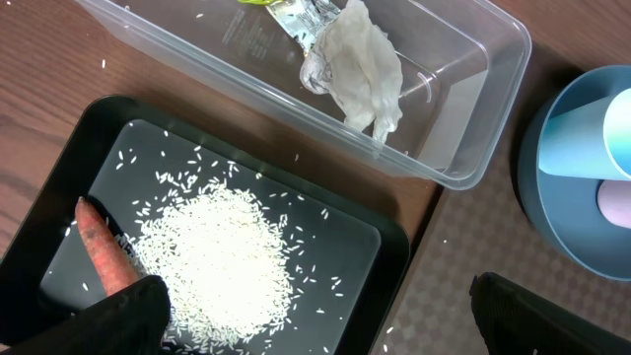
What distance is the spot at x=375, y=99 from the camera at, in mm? About 257 millimeters from the camera.
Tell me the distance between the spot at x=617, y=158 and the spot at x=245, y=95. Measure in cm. Close to 31.3 centimeters.
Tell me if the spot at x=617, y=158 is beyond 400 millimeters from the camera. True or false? False
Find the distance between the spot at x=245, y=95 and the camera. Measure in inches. It's roughly 10.2 inches from the lens.
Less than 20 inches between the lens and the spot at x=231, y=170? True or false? True
